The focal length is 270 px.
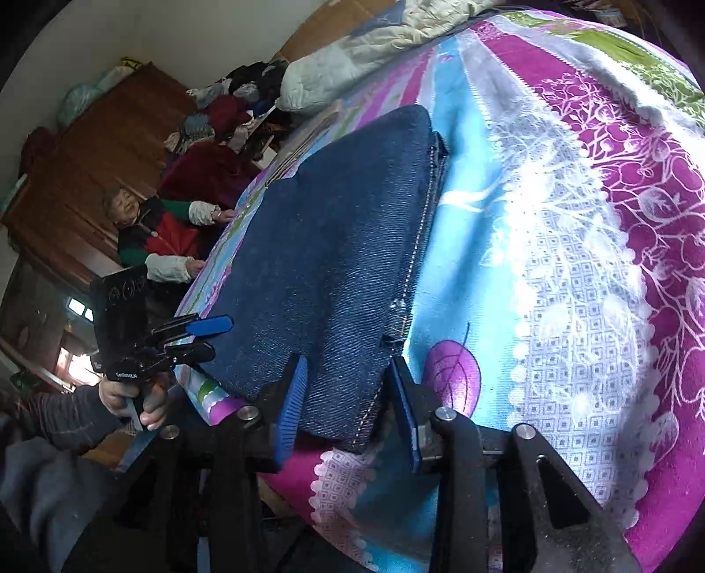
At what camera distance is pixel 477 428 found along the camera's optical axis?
2.61 inches

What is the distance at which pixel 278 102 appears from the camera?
1348 millimetres

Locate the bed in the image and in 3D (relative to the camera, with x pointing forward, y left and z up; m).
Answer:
[573,273], at (0.093, -0.100, 0.009)

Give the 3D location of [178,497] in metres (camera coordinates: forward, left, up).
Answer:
(0.043, 0.043, -0.050)

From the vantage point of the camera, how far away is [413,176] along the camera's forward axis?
6.34 inches

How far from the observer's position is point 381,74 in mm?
779

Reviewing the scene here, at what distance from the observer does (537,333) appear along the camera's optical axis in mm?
95

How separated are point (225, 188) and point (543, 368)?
1.73 metres

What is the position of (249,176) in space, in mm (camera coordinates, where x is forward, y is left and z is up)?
(1538, 653, 750)

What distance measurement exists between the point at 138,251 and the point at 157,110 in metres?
1.56

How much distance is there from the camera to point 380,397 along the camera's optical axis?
11.6cm

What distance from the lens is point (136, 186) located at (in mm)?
1422

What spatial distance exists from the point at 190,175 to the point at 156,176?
619mm

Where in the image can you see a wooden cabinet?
(102, 146)

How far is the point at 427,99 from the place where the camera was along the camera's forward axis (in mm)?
314

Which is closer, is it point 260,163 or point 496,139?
point 496,139

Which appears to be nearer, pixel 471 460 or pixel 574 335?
pixel 471 460

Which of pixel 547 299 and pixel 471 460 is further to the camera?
pixel 547 299
